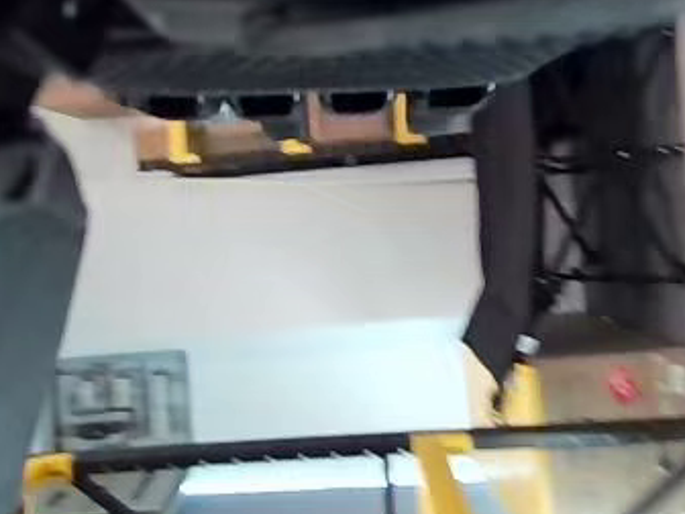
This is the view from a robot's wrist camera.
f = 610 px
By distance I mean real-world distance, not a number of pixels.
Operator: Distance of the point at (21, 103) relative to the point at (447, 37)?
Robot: 4.3 cm
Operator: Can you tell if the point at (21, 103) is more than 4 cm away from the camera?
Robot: yes
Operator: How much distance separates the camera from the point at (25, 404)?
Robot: 7.3 cm
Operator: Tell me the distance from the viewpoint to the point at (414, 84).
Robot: 7.5 cm
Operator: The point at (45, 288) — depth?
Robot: 6.8 cm
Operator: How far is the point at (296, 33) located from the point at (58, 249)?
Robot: 3.6 cm
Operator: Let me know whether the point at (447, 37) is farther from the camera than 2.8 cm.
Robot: yes
